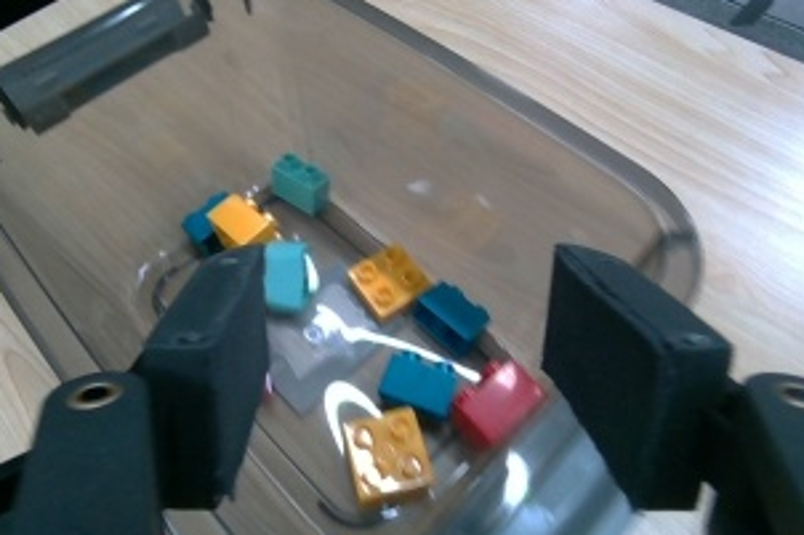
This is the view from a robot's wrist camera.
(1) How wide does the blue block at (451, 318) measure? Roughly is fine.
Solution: 3 centimeters
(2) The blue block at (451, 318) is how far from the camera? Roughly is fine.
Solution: 27 centimeters
